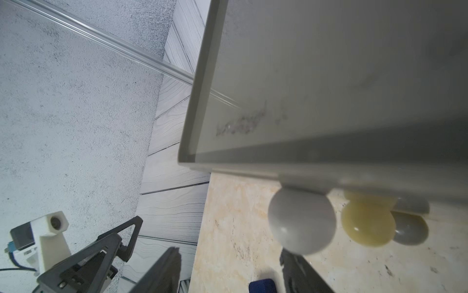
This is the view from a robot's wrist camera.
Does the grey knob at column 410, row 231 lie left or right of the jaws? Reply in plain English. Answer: Right, that's it.
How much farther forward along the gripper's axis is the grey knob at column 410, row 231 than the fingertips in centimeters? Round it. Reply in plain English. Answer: 3 centimetres in the pointing direction.
